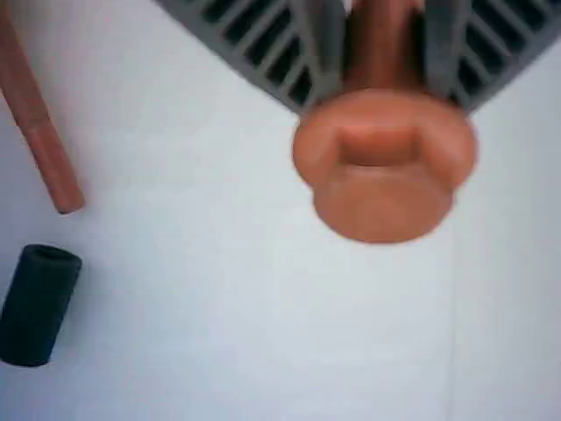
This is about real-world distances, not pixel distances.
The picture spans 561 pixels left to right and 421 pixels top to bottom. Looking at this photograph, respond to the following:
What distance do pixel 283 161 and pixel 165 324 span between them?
138 millimetres

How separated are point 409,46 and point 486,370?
22.8cm

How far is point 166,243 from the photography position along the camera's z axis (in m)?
0.281

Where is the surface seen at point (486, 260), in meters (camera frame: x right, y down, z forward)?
(0.130, 0.031, 0.251)

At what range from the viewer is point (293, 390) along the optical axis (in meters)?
0.248

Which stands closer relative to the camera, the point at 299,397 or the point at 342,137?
the point at 342,137

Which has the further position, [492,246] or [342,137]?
[492,246]

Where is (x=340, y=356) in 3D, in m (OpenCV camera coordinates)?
(0.038, 0.091, 0.248)

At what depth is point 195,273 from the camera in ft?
0.896

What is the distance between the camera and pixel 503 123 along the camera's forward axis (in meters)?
0.268

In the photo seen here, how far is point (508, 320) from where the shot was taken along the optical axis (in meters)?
0.241

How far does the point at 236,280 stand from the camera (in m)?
0.268

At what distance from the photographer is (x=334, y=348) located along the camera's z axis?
0.820 feet

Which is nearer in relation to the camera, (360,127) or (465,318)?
(360,127)

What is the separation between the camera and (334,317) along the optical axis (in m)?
0.254

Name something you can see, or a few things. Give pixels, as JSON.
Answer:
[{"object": "bolt", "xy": [381, 167]}]

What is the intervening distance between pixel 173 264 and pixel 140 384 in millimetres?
80

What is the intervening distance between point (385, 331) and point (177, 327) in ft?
0.445
